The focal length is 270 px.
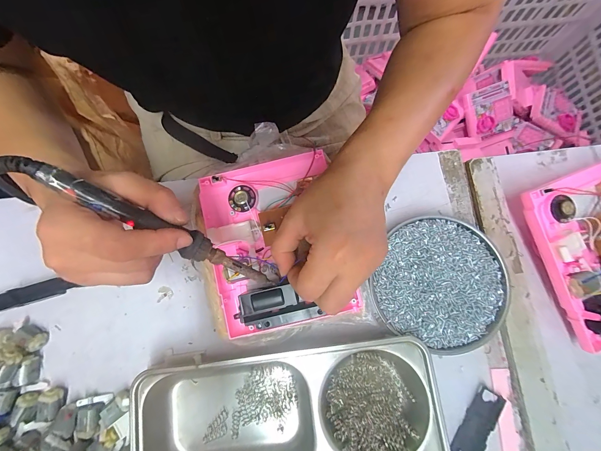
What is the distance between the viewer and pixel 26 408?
275mm

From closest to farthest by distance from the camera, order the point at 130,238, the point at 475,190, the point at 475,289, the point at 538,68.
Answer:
1. the point at 130,238
2. the point at 475,289
3. the point at 475,190
4. the point at 538,68

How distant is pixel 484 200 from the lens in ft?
1.018

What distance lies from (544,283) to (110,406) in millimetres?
463

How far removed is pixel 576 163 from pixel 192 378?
0.482 metres

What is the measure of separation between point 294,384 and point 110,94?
606 millimetres

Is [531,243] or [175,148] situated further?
[175,148]

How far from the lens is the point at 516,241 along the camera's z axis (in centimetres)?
29.9

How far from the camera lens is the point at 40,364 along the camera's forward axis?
293mm

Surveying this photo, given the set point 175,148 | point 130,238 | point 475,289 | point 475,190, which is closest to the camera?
point 130,238

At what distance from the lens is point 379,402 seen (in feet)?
0.856

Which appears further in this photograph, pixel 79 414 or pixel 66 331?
pixel 66 331

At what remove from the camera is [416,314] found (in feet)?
0.915

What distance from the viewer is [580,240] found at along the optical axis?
0.271 meters

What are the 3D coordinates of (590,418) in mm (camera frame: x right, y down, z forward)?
(282, 188, 268)

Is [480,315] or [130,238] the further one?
[480,315]

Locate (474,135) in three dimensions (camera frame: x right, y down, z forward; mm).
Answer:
(505, -261, 794)

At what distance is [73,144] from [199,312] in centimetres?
21.3

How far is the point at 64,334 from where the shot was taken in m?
0.301

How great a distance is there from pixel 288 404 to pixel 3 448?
280 millimetres

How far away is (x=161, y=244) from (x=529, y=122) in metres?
1.060

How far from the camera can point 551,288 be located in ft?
0.929

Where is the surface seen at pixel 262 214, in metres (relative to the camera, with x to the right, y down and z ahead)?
(-0.039, -0.011, 0.277)
